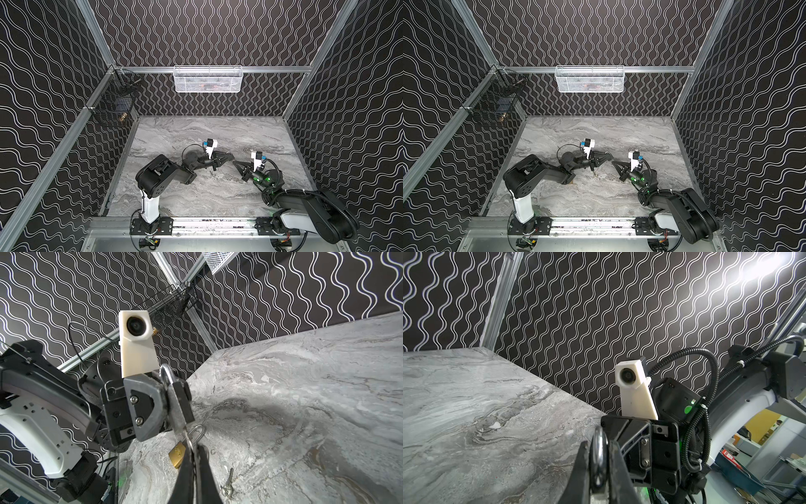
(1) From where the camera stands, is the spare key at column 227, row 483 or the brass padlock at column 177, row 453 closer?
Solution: The spare key
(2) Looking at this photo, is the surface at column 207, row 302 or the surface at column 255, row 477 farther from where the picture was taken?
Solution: The surface at column 207, row 302
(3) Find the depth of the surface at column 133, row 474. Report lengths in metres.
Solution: 0.420m
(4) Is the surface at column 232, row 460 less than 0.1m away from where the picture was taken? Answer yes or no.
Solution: No
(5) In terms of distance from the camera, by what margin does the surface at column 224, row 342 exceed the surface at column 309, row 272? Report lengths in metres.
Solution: 0.452m
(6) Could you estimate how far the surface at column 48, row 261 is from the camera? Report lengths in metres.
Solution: 0.562m
